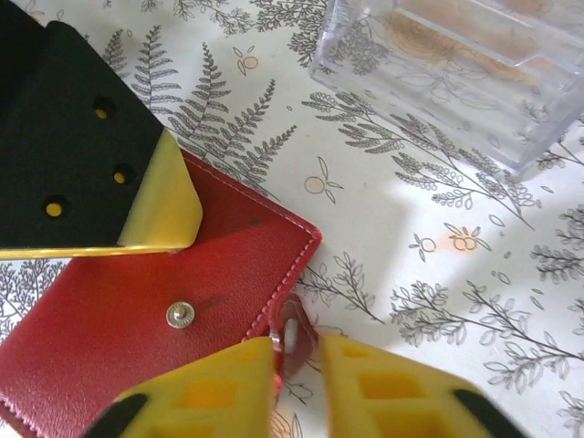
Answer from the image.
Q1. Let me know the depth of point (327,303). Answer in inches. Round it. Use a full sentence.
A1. The z-distance from the camera to point (327,303) is 5 in.

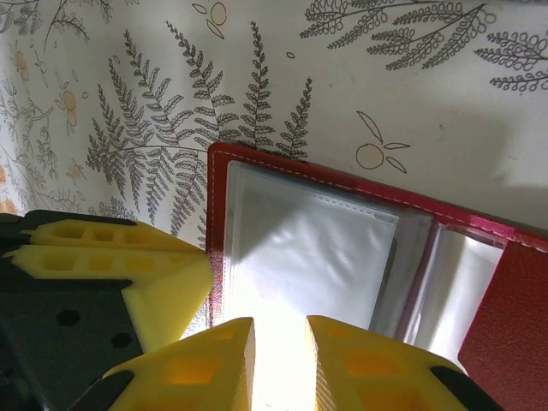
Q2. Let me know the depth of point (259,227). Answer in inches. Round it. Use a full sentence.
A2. The z-distance from the camera to point (259,227) is 5 in.

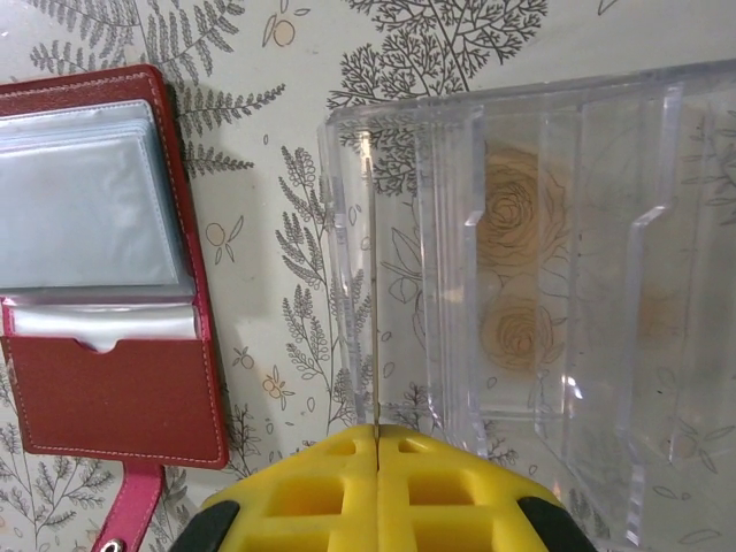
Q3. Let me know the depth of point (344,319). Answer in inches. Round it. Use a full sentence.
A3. The z-distance from the camera to point (344,319) is 6 in.

